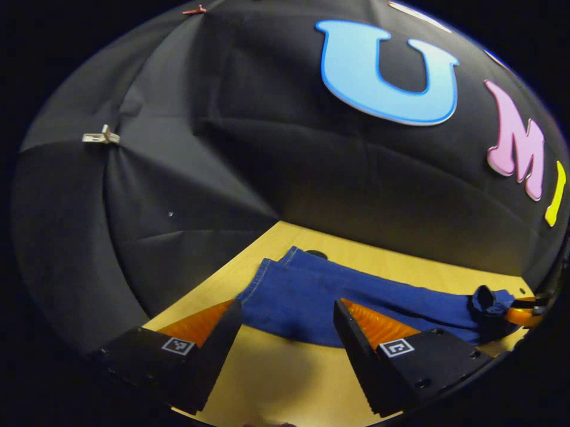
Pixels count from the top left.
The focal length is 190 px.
1. quick q: pixel (399, 248) farther from cam than pixel (249, 101)? Yes or no?
yes
2. Tell me the distance between the black cloth wall at pixel (327, 178) and pixel (399, 248). I need it in meters. Just the number.
0.296
3. What's the distance to the black cloth wall at pixel (327, 178) from the camera position (meters)? Just the number.
0.407
4. So which is further, pixel (209, 238) or pixel (179, 191)?
pixel (209, 238)
5. Estimate the true distance between pixel (209, 238) and pixel (401, 248). I need it in meters. Just the number.
0.535
6. camera to pixel (251, 205) distance pls
I need it in meters. Just the number.
0.497
7. please estimate depth for pixel (401, 248)
I need it in meters. Just the number.
0.440
8. What is the depth value of pixel (288, 233) (meters)? Just the number.
0.491
